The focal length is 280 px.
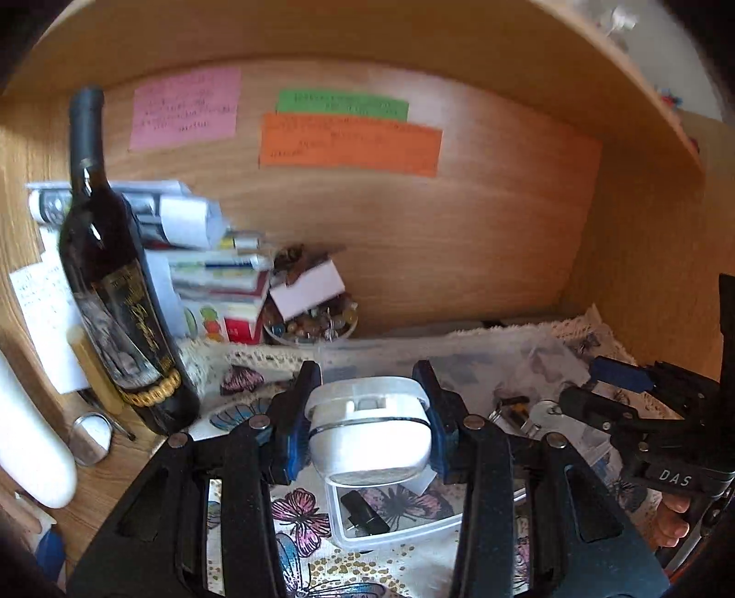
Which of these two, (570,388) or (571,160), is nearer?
(570,388)

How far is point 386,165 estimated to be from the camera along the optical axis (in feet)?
0.98

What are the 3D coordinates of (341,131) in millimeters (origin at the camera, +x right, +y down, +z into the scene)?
(-30, -180, 270)

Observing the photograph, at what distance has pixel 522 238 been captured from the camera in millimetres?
381

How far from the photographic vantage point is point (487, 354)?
339 millimetres

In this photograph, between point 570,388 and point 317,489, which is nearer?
point 570,388

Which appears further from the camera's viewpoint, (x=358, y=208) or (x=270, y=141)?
(x=358, y=208)

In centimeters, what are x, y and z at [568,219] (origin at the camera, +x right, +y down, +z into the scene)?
(33.5, -13.0, 37.4)

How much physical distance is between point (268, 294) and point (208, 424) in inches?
5.71

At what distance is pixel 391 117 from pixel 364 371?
0.28 m

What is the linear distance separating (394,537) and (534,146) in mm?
449

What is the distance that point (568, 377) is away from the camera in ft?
0.99

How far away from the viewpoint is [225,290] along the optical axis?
220 millimetres

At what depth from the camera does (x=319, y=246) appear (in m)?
0.34

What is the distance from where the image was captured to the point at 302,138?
0.27 metres

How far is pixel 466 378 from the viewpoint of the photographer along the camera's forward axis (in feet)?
0.99

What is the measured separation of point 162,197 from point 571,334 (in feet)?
1.81

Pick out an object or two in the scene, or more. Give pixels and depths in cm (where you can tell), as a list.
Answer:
- white plastic case [370, 439]: 7.3 cm
- green note [342, 104]: 25.3 cm
- butterfly tablecloth [303, 511]: 15.9 cm
- pink note [186, 108]: 21.3 cm
- clear plastic organizer box [391, 534]
- dark wine bottle [115, 295]
